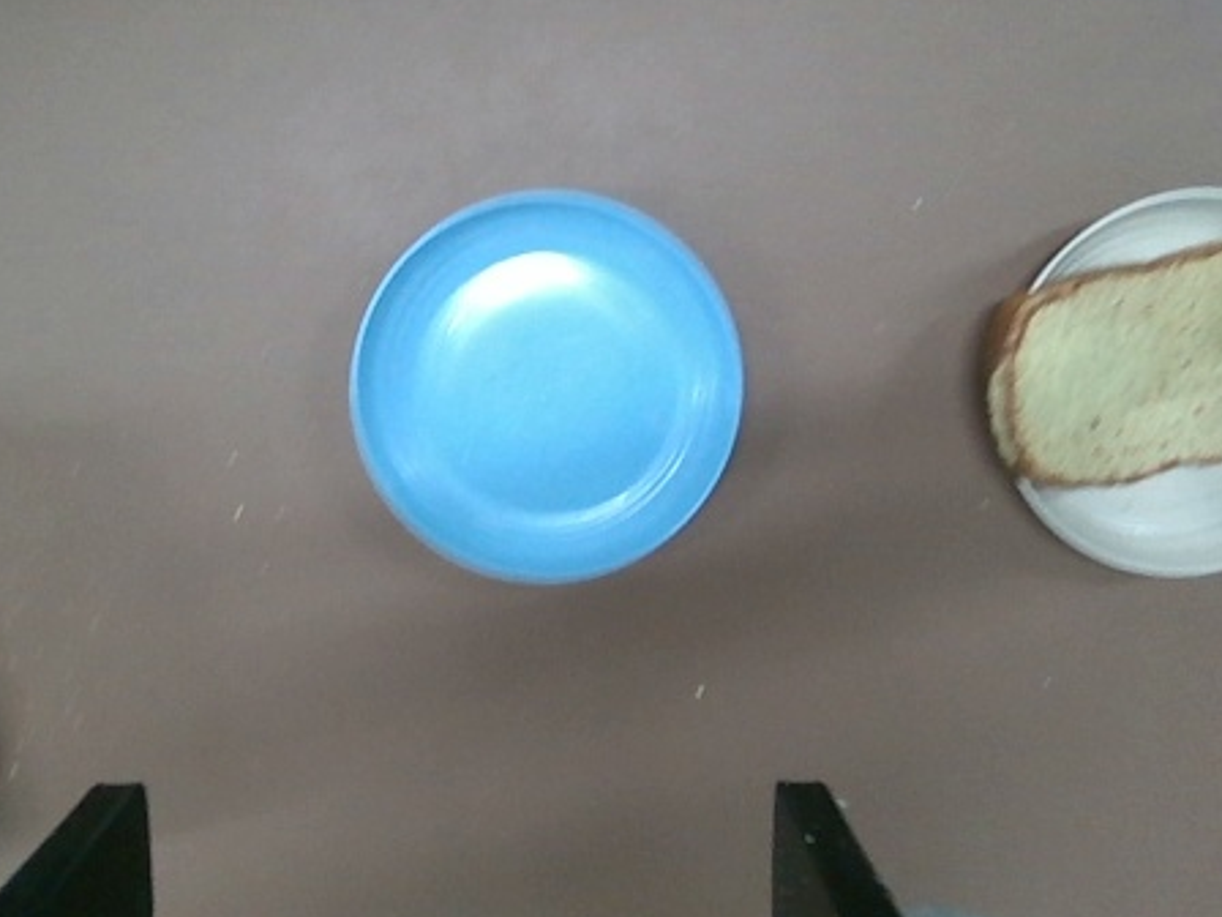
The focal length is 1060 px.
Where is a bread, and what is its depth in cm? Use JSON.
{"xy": [1119, 380], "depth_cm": 52.2}
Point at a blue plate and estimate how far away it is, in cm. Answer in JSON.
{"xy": [544, 386], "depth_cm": 55.7}
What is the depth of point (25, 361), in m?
0.565
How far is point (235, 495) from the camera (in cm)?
57.3
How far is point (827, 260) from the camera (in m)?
0.555
